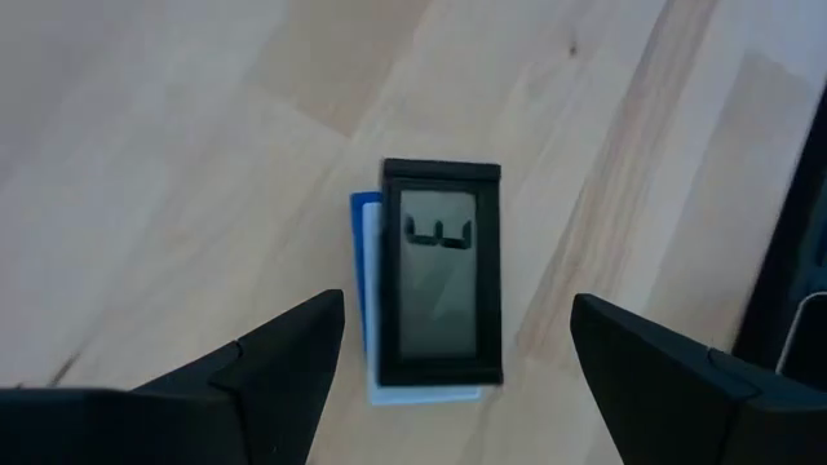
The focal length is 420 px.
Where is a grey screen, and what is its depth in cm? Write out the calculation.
Position in the image: (439, 270)
Endpoints: (438, 191), (438, 357)
Apparent size = 357 - 191 = 166 px
Actual size ~ 4.7 cm
Depth = focal length * actual size / apparent size = 420 * 4.7 / 166 = 11.9 cm
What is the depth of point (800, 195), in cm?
19.8
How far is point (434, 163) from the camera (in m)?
0.12
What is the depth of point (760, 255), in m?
0.19
